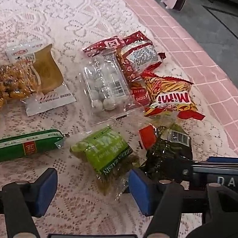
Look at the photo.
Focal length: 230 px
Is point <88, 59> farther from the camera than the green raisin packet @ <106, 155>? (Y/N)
Y
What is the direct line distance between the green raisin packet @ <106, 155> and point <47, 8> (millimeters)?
Roughly 350 millimeters.
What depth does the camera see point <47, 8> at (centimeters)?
I'd estimate 41 centimeters.
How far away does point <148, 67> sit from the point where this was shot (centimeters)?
Point <148, 67> sits about 37 centimeters away.
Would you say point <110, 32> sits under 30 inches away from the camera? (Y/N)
Y
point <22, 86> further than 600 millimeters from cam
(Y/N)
N
